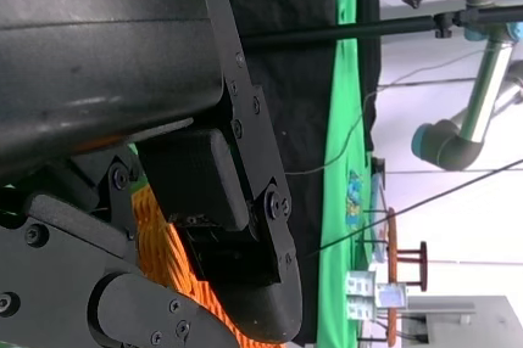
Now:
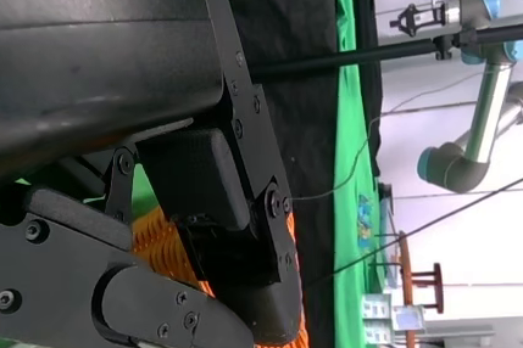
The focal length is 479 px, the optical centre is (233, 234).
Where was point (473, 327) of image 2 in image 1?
[455, 305]
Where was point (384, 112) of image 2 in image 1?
[383, 85]
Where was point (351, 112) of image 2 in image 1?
[346, 87]
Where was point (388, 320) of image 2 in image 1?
[371, 297]
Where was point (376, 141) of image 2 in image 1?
[371, 115]
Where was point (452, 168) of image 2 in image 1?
[446, 146]
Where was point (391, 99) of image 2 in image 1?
[390, 72]
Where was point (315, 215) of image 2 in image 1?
[304, 192]
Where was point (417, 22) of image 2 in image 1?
out of view
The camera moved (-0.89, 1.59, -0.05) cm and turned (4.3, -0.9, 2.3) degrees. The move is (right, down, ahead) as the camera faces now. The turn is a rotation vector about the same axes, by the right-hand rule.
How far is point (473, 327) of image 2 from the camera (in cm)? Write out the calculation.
In image 1: (455, 305)
Lens distortion: small
With the camera's turn undone = (455, 305) rotated by (-4.3, 0.9, -2.3) degrees = (471, 334)
Disparity in y = 334 - 327 = 7 px, too small to triangulate
Estimated depth: about 143.8 cm
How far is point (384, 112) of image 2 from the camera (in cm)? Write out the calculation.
In image 1: (383, 85)
Lens distortion: small
With the camera's turn undone = (383, 85) rotated by (-4.3, 0.9, -2.3) degrees = (383, 117)
Disparity in y = 117 - 112 = 5 px, too small to triangulate
Estimated depth: about 182.5 cm
